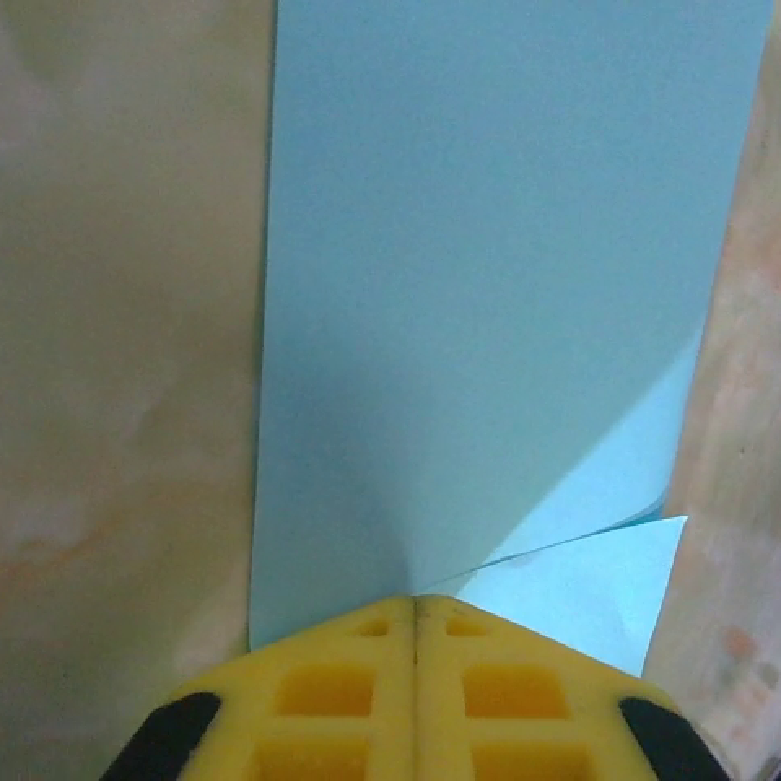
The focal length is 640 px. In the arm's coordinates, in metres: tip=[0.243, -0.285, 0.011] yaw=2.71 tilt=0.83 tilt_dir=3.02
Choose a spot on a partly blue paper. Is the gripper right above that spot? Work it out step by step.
Partly blue paper: at (503, 171)
Spot straight below the gripper: (415, 589)
Error right in the image ≈ 0.014 m
Error up in the image ≈ 0.059 m
Image right, in the arm's axes = (cos(yaw), sin(yaw)) = (cos(2.71), sin(2.71)) = (-0.908, 0.418)
Image up, in the arm's axes = (-sin(yaw), cos(yaw)) = (-0.418, -0.908)
Move = error right * image right + error up * image up = 0.014 * (-0.908, 0.418) + 0.059 * (-0.418, -0.908) = (-0.037, -0.048) m
Target = tip + move = (0.243, -0.285) + (-0.037, -0.048) = (0.206, -0.333) m
Length of the move = sqrt((-0.037)^2 + (-0.048)^2) = 0.061 m
Lined up (within 0.02 m)? 0.061 >= 0.02, so no
